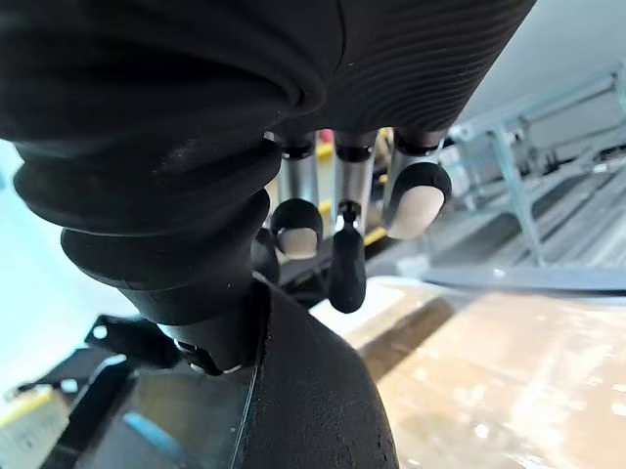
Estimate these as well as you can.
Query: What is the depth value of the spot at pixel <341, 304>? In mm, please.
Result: around 127 mm
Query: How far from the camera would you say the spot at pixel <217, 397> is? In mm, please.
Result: around 81 mm
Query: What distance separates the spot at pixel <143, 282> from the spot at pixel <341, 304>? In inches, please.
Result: around 3.3 in
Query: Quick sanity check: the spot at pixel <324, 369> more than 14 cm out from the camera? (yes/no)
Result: no
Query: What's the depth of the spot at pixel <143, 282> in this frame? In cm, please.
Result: around 6.1 cm
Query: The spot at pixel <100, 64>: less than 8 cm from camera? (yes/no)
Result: yes
